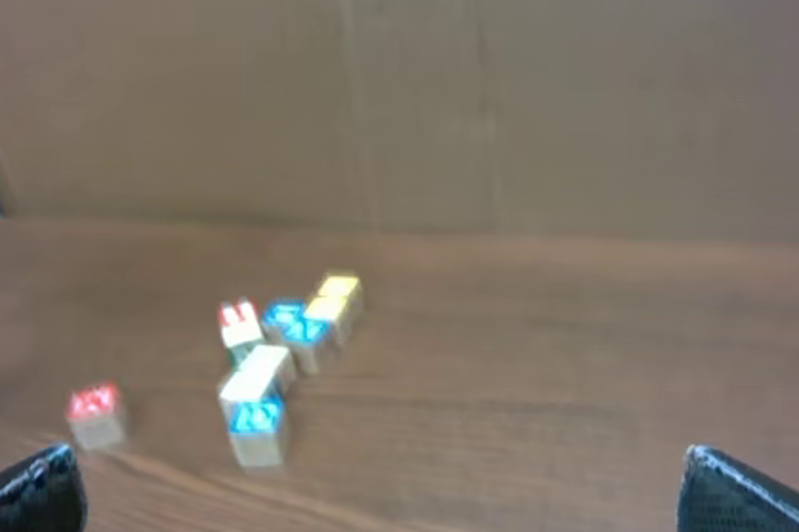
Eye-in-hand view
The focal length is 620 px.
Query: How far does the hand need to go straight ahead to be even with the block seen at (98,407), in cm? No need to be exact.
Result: 27
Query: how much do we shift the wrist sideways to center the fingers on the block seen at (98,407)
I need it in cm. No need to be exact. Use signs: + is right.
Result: -20
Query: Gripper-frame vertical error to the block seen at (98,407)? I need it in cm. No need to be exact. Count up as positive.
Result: -20
